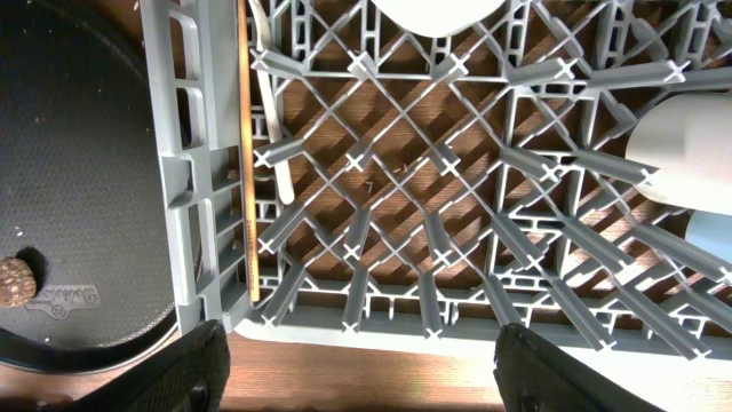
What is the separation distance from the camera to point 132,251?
34.0 centimetres

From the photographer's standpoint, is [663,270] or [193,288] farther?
[663,270]

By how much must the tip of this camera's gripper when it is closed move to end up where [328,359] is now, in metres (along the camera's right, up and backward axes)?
(-0.033, -0.114, -0.262)

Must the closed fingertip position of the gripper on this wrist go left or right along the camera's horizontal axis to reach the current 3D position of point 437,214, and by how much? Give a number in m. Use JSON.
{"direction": "right", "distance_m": 0.057}

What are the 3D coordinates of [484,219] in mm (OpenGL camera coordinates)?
(99, -11, -303)

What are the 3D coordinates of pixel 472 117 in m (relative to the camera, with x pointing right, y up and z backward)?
(0.077, 0.062, -0.261)

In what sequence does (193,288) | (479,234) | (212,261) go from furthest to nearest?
(479,234), (212,261), (193,288)

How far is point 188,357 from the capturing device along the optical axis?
7.3 centimetres

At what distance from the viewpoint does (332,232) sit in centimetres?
31.7

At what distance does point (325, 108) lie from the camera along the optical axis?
10.64 inches

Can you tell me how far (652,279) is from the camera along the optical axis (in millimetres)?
286

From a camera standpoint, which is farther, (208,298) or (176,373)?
(208,298)

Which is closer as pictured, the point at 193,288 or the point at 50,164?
the point at 193,288

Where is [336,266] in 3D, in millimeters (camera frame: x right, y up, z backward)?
(-23, -53, -326)

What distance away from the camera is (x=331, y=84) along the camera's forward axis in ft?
0.925

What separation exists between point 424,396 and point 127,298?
0.302 metres

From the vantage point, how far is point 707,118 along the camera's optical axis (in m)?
0.209

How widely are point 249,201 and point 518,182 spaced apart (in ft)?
0.697

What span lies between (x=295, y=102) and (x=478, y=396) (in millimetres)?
315

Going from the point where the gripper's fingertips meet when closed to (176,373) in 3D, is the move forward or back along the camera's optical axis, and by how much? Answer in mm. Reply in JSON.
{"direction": "back", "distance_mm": 26}

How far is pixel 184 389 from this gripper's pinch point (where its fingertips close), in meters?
0.041

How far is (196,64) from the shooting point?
0.753ft

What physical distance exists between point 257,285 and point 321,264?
5.7cm

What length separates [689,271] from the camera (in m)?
0.288

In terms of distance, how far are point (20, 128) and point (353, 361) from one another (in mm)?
362

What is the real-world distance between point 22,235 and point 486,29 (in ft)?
1.449

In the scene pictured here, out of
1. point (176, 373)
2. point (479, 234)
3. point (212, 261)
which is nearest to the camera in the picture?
point (176, 373)
